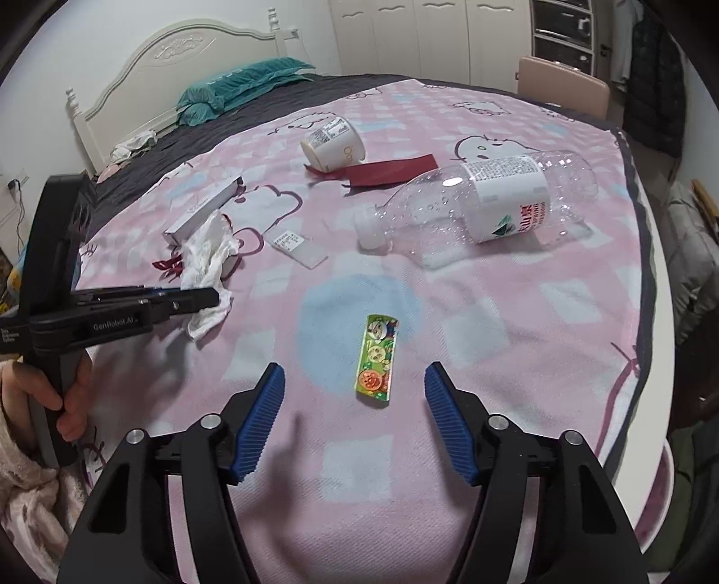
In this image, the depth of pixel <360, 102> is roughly 0.604 m.
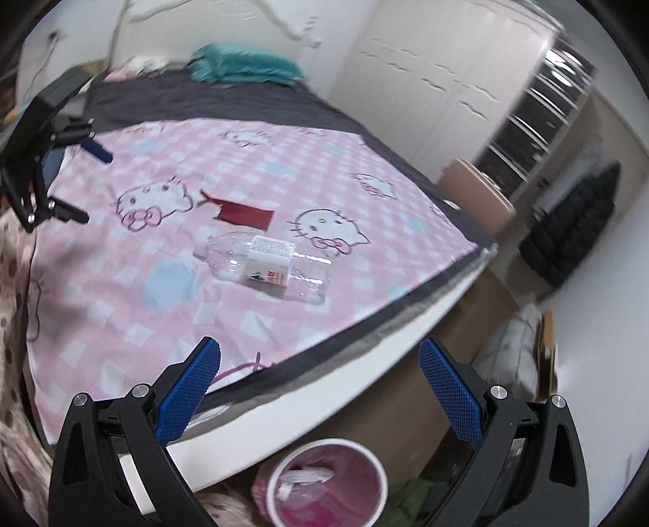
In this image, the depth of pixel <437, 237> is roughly 0.704 m.
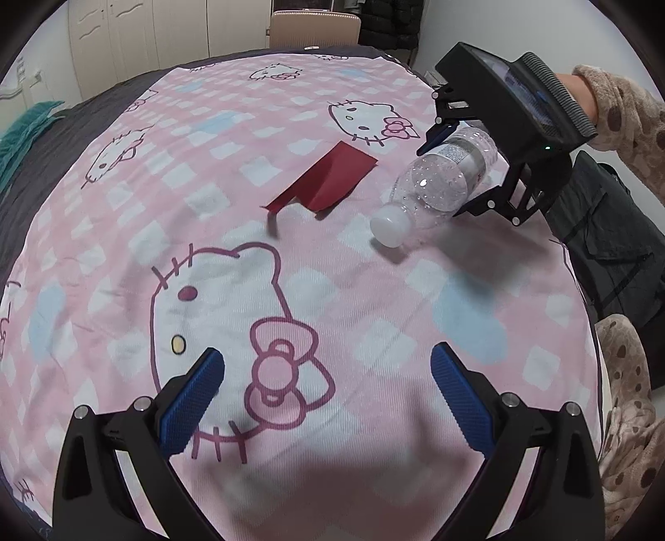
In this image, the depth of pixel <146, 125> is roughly 0.325 m.
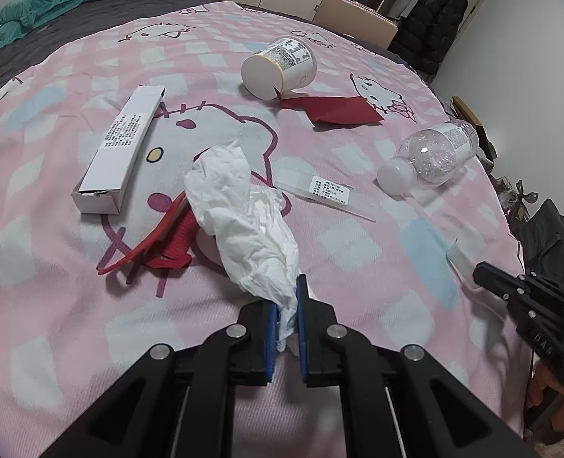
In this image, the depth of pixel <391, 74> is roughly 0.566 m.
